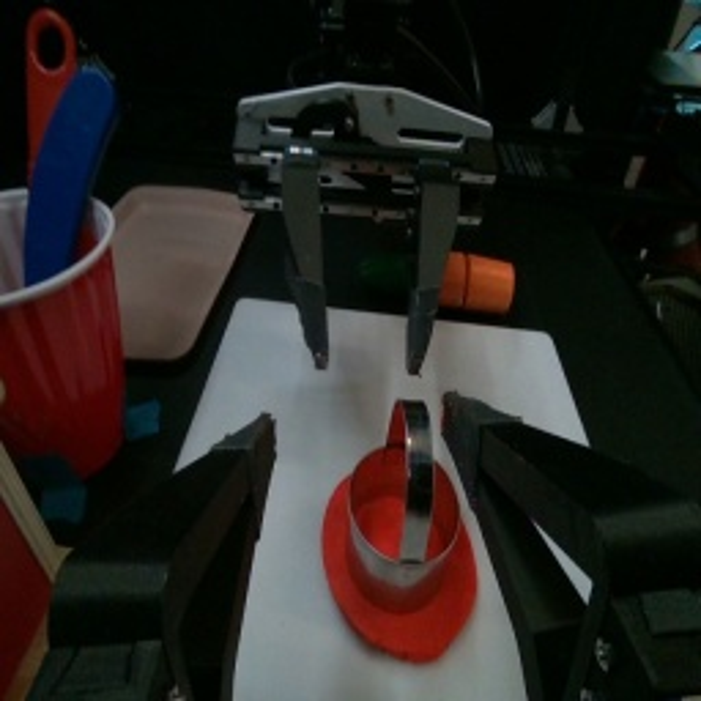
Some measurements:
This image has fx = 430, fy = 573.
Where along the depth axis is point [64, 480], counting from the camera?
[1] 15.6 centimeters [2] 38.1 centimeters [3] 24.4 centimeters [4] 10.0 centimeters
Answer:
[3] 24.4 centimeters
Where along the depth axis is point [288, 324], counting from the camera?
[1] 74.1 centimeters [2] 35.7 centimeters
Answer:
[2] 35.7 centimeters
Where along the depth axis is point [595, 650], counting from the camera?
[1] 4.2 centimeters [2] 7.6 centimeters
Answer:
[2] 7.6 centimeters
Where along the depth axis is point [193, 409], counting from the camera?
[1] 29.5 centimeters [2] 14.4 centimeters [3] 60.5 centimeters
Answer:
[1] 29.5 centimeters
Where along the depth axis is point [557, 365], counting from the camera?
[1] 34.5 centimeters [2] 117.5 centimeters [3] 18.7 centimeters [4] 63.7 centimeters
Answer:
[1] 34.5 centimeters
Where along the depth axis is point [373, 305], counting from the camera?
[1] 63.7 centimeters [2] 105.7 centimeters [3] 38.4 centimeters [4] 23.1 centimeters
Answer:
[3] 38.4 centimeters
